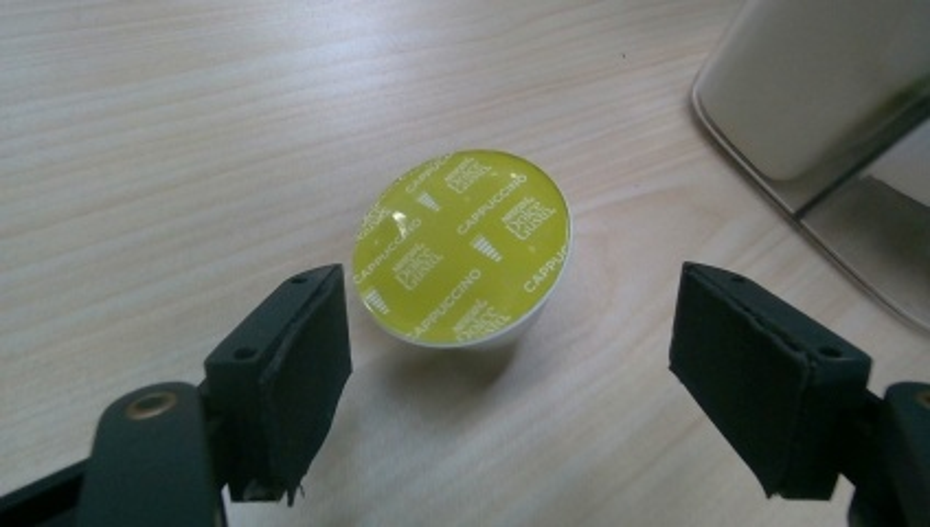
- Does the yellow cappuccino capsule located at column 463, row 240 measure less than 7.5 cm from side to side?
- Yes.
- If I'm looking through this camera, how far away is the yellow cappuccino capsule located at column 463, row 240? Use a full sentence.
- From where the picture was taken, the yellow cappuccino capsule located at column 463, row 240 is about 11.3 cm away.
